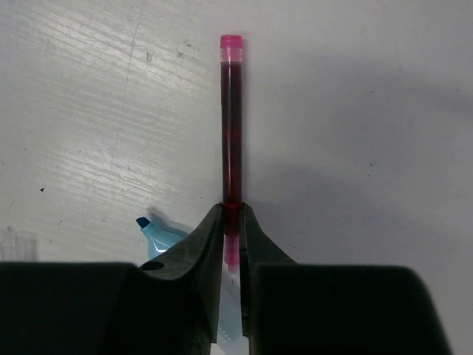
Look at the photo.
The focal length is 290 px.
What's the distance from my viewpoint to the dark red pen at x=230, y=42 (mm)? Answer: 121 millimetres
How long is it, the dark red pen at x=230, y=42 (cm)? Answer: 11.4 centimetres
